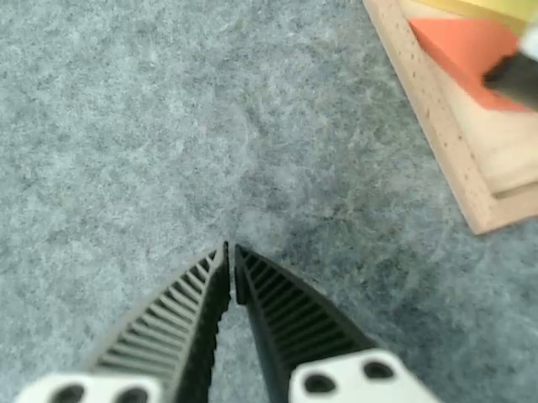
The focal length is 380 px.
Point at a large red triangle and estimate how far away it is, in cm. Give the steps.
Location: (466, 46)
Opposite edges: (468, 92), (470, 19)
Span in the image = sqrt((470 - 468)^2 + (92 - 19)^2) = 73 px
True span: about 2.8 cm
Depth = focal length * true span / span in the image = 380 * 2.8 / 73 = 14.6 cm
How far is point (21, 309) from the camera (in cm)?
14.0
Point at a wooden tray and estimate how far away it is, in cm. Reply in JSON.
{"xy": [484, 149], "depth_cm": 13.5}
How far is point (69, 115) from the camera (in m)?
0.15
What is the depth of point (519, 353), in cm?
12.2
